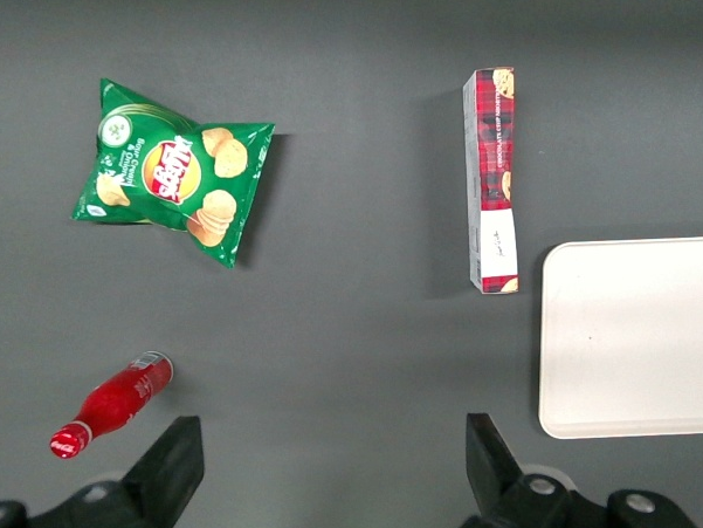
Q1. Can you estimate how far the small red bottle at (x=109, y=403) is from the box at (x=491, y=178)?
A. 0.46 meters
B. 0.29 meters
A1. A

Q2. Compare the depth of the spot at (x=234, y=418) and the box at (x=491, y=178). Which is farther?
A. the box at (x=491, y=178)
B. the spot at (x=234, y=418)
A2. B

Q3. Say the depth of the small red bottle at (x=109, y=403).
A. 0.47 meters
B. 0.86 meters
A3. A

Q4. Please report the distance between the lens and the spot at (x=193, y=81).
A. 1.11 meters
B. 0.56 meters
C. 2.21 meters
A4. B

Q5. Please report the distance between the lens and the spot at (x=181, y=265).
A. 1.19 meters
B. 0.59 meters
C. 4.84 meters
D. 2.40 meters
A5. B

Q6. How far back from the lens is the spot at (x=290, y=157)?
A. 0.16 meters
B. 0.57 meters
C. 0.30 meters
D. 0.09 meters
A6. B

